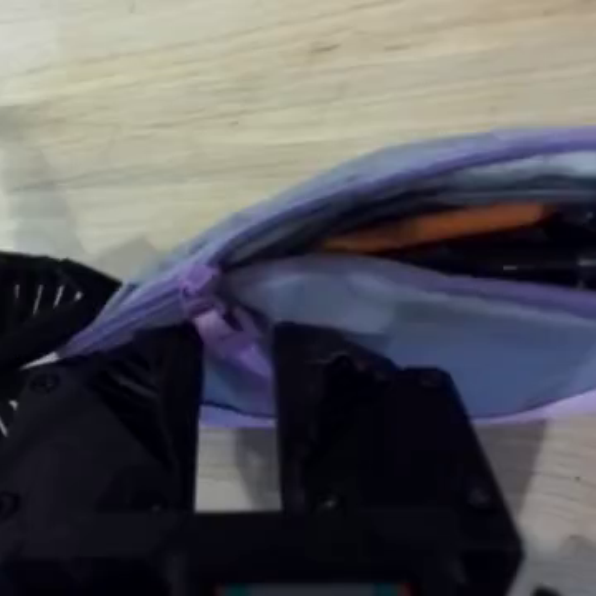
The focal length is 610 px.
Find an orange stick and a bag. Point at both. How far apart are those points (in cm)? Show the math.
Orange stick: pixel (442, 224), depth ≈ 19.7 cm
Bag: pixel (474, 315), depth ≈ 18.7 cm
Difference across the image ≈ 3.0 cm
Depth difference = 19.7 − 18.7 = 1.0 cm
Distance = √(difference across the image² + depth difference²) = √(3.0² + 1.0²) = 3.2 cm
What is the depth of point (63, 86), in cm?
31.6
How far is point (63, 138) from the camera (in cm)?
31.5
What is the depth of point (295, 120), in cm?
27.1
